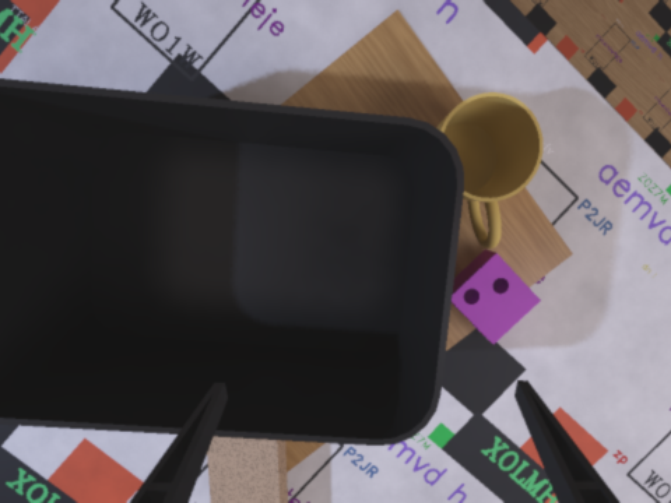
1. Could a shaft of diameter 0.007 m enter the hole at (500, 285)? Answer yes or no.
yes
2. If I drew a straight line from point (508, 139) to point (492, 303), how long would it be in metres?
0.146
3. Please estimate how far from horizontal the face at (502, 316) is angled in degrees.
0
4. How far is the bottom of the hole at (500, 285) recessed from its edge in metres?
0.018
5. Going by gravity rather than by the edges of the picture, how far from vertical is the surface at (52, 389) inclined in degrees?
0
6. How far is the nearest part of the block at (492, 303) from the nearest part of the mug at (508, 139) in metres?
0.014
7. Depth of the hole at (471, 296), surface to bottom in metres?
0.017
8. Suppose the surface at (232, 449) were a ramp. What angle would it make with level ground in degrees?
29
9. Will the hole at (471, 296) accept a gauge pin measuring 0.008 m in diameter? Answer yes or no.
yes
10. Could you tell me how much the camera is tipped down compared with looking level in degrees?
83
